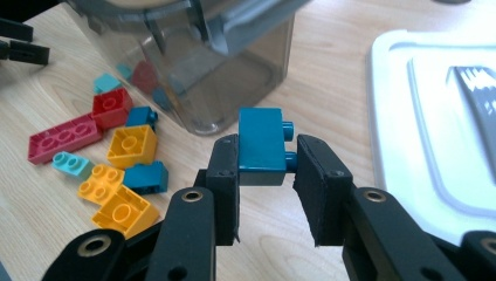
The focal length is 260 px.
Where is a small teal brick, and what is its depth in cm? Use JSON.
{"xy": [69, 163], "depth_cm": 20.8}
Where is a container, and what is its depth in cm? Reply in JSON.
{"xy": [199, 50], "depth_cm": 14.7}
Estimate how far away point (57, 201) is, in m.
0.214
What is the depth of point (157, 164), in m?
0.206
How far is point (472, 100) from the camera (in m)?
0.211
